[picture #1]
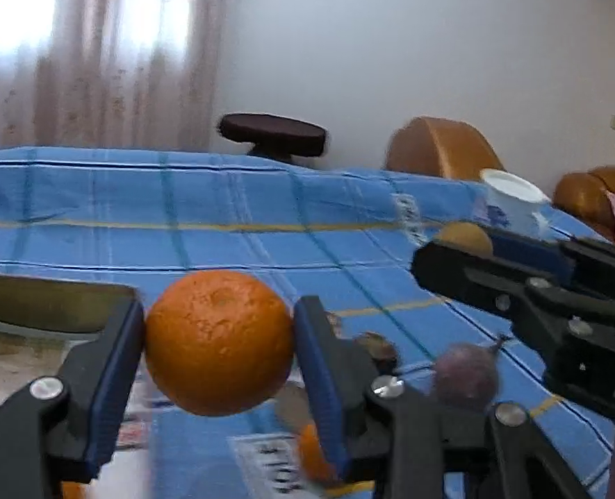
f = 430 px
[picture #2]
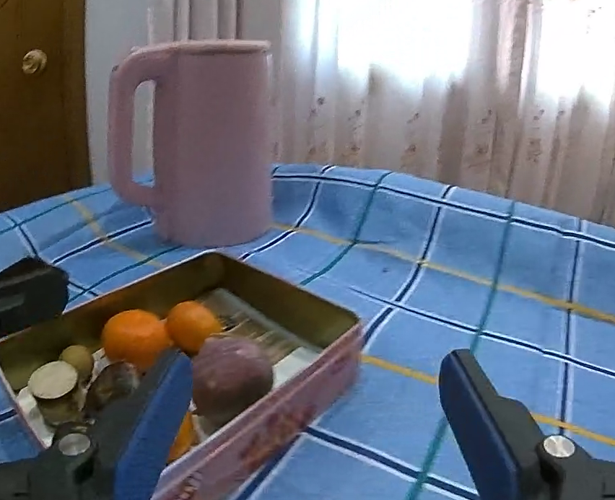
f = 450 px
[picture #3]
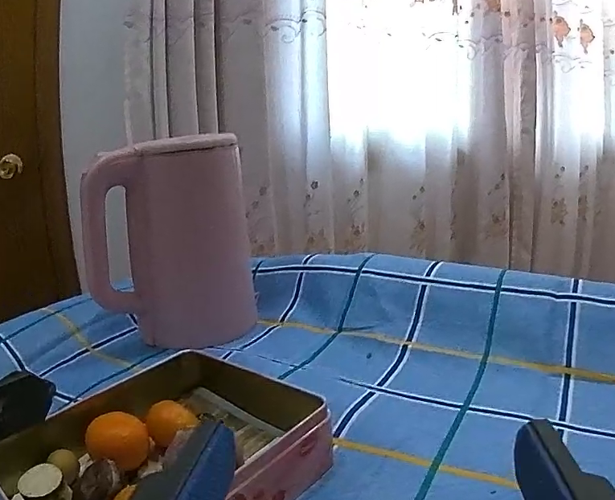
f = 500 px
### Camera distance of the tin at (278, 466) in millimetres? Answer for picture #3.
266 mm

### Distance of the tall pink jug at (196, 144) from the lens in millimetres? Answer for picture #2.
431 mm

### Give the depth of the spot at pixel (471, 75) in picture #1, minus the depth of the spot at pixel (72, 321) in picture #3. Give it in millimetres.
1857 mm

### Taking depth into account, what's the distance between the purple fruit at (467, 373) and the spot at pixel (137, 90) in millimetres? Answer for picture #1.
1879 mm

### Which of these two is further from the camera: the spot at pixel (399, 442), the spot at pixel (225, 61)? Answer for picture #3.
the spot at pixel (225, 61)

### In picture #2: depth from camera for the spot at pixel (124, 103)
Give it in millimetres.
384 mm

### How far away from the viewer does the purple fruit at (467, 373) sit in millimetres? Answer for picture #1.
255 mm

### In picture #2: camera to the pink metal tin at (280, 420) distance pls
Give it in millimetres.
225 mm

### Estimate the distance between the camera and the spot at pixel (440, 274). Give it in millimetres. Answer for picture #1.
148 mm

